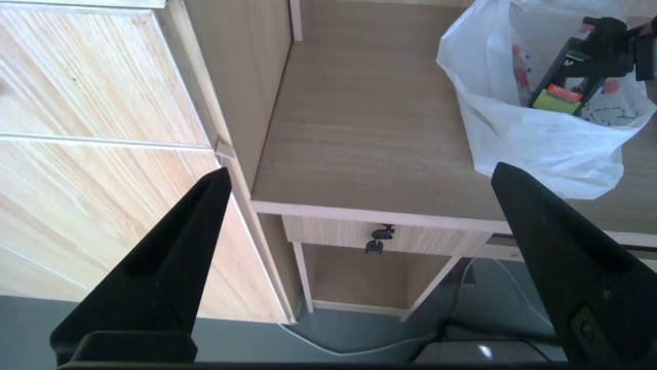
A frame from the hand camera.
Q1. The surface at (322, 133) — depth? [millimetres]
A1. 463 millimetres

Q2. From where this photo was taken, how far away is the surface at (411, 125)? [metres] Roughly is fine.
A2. 0.47 metres

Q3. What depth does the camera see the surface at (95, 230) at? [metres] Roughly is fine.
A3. 0.48 metres

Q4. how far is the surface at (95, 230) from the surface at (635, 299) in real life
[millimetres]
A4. 565 millimetres

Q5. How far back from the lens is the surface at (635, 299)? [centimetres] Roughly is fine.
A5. 7 centimetres

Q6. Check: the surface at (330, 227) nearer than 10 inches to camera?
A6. no

